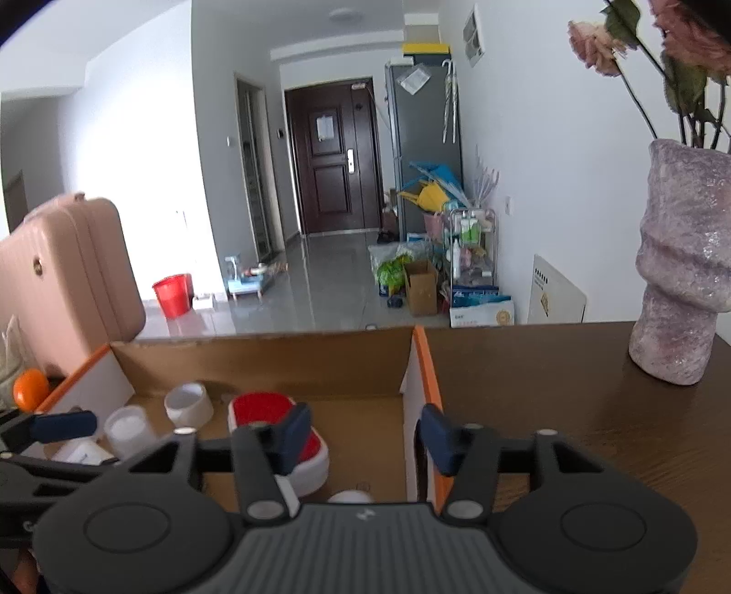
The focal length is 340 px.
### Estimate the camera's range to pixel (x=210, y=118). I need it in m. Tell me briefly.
The z-distance from the camera to pixel (x=210, y=118) is 2.23 m.

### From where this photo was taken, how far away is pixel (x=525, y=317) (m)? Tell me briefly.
From where the picture was taken, pixel (x=525, y=317) is about 1.36 m away.

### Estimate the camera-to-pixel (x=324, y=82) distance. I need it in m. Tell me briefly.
The depth of pixel (x=324, y=82) is 3.59 m.

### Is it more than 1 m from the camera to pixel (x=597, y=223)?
No

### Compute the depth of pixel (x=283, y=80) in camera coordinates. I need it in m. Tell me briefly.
The camera is separated from pixel (x=283, y=80) by 3.59 m.

